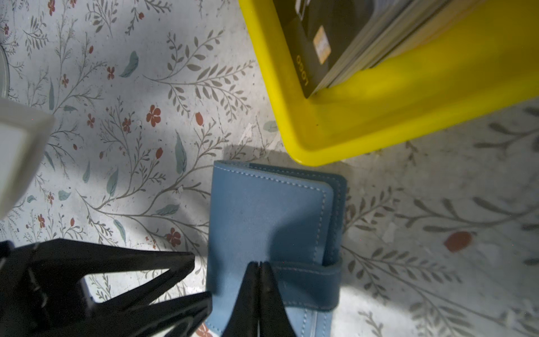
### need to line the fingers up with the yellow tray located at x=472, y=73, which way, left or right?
Right.

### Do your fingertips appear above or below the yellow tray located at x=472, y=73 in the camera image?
Below.

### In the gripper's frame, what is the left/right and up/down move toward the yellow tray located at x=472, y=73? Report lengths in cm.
8.8 cm right; 8.5 cm up.

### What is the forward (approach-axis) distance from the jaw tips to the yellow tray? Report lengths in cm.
2.5 cm.

